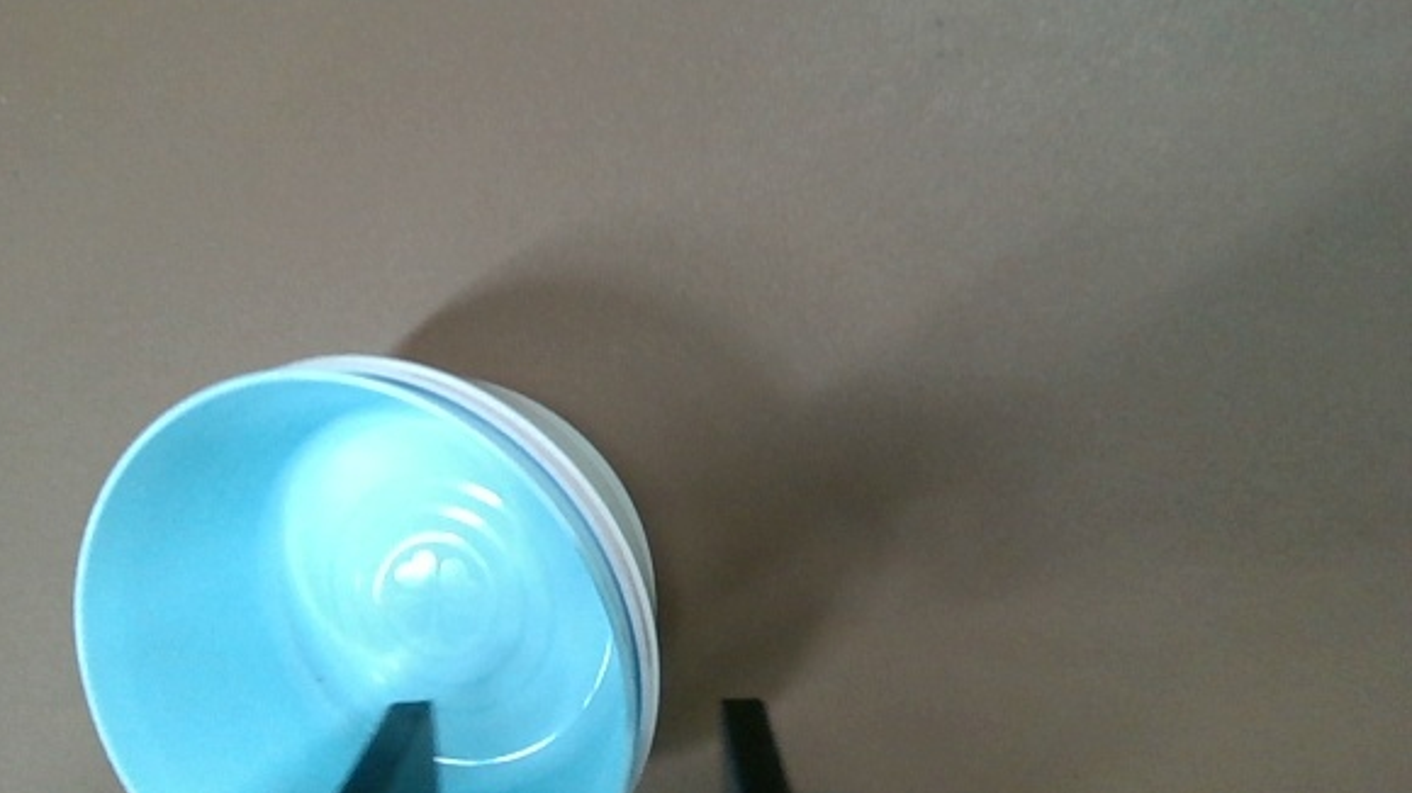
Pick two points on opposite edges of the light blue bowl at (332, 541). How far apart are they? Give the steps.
True size ≈ 11.0 cm
Edge pixels: (93, 509), (642, 766)
Apparent size = √((642 − 93)² + (766 − 509)²) = 606 px
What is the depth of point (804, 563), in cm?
20.6
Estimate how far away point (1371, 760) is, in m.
0.182
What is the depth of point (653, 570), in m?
0.214
